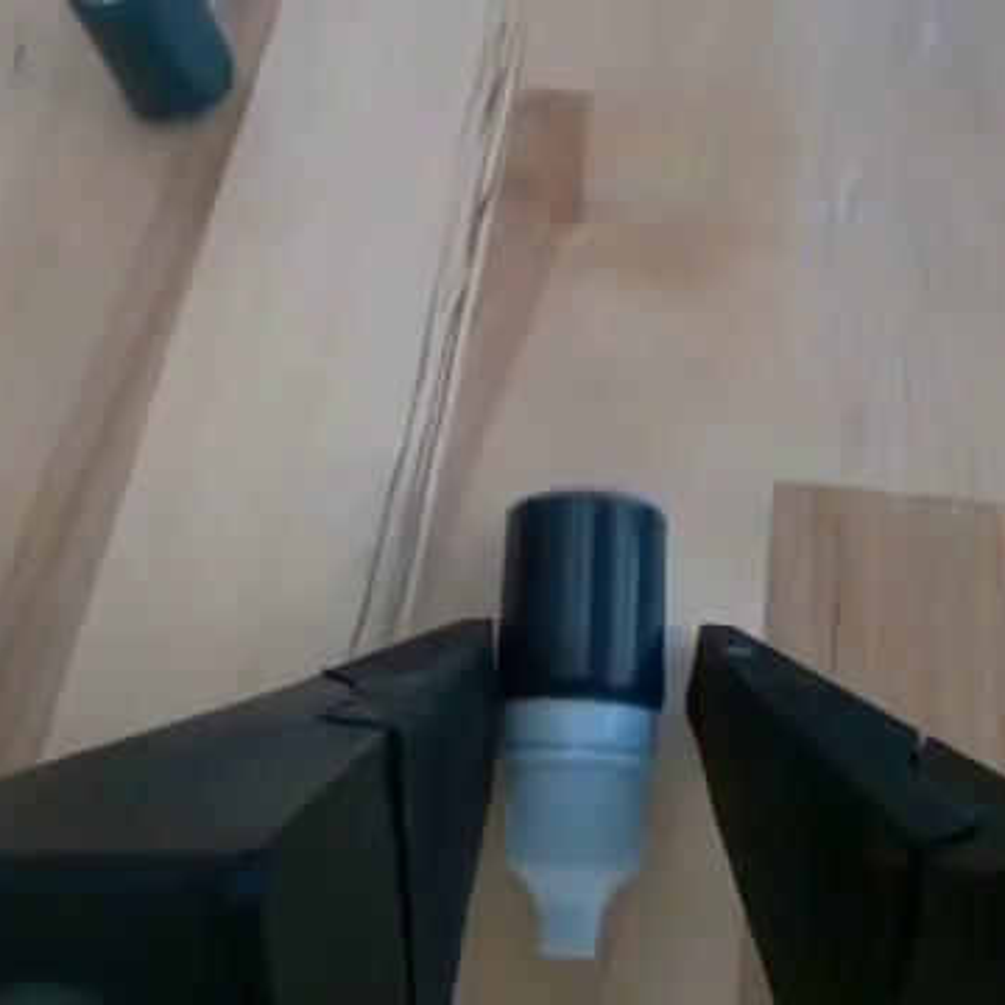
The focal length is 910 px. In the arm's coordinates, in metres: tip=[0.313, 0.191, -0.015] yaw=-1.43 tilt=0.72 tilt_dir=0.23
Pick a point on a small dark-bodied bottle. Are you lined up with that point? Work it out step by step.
Small dark-bodied bottle: pixel (584, 604)
Where the gripper would land if lowered vertically: (609, 661)
Offset right in the picture ≈ -0.003 m
Offset up in the picture ≈ 0.003 m
Picture right, in the arm's axes = (cos(yaw), sin(yaw)) = (cos(-1.43), sin(-1.43)) = (0.140, -0.990)
Picture up, in the arm's axes = (-sin(yaw), cos(yaw)) = (0.990, 0.140)
Move = offset right · picture right + offset up · picture up = -0.003 · (0.140, -0.990) + 0.003 · (0.990, 0.140) = (0.003, 0.003) m
Goal = tip + move = (0.313, 0.191) + (0.003, 0.003) = (0.316, 0.194) m
Distance to move = √(0.003² + 0.003²) = 0.004 m
Lined up (within 0.02 m)? 0.004 < 0.02, so yes
